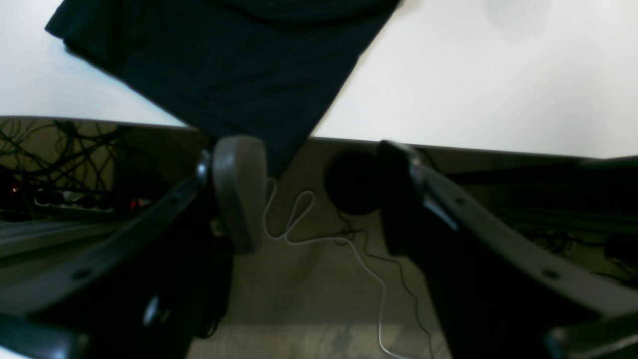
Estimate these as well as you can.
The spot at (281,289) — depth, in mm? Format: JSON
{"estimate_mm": 923}
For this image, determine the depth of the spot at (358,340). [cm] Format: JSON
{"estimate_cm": 95.6}
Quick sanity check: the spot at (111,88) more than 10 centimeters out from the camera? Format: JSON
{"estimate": true}
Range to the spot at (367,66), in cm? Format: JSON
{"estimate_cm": 20.9}
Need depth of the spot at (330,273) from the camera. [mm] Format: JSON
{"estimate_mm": 948}
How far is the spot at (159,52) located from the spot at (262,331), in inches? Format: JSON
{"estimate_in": 37.2}
